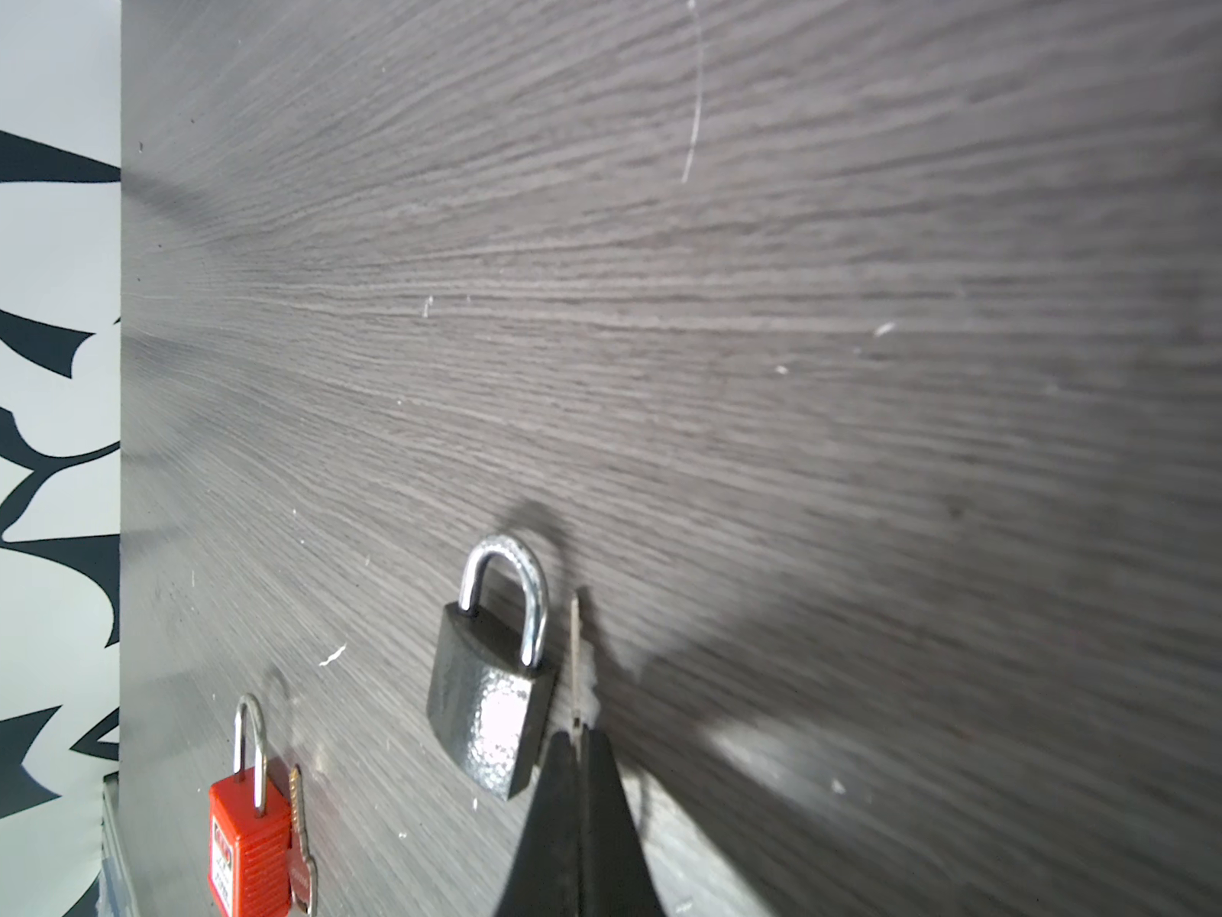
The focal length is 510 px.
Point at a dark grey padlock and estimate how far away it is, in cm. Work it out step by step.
Location: (492, 682)
Endpoints: (475, 779), (517, 539)
Span in pixels = sqrt((517 - 475)^2 + (779 - 539)^2) = 244 px
Actual span ≈ 5.1 cm
Distance from the camera = focal length * actual span / span in pixels = 510 * 5.1 / 244 = 10.7 cm
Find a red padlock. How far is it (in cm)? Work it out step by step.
Location: (247, 816)
Endpoints: (210, 806), (289, 805)
Span in pixels = sqrt((289 - 210)^2 + (806 - 805)^2) = 79 px
Actual span ≈ 3.3 cm
Distance from the camera = focal length * actual span / span in pixels = 510 * 3.3 / 79 = 21.3 cm
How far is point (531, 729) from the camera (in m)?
0.107
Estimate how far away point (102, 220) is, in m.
0.471
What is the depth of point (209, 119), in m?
0.271
